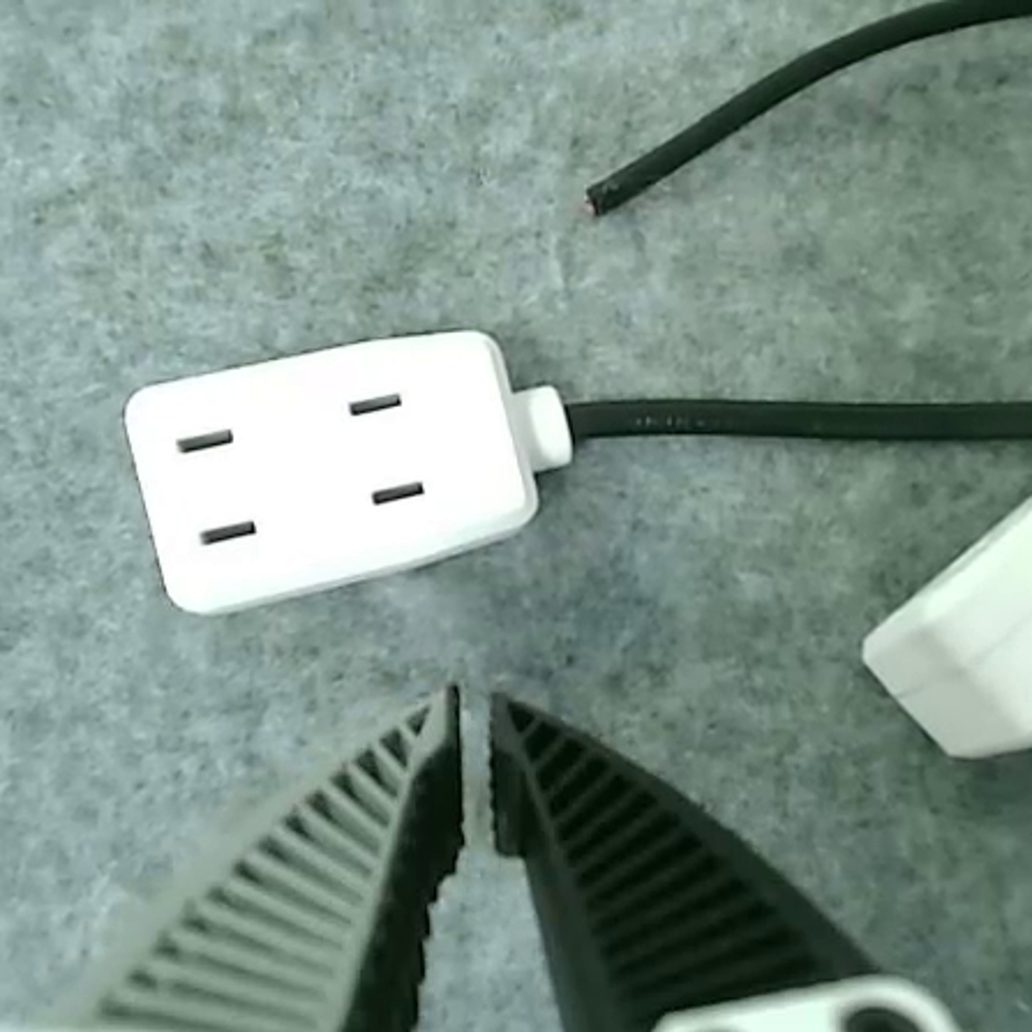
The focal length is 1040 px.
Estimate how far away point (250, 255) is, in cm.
16.0
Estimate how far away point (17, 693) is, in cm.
15.7
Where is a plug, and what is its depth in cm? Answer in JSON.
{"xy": [347, 462], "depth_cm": 13.5}
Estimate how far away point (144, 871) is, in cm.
15.3
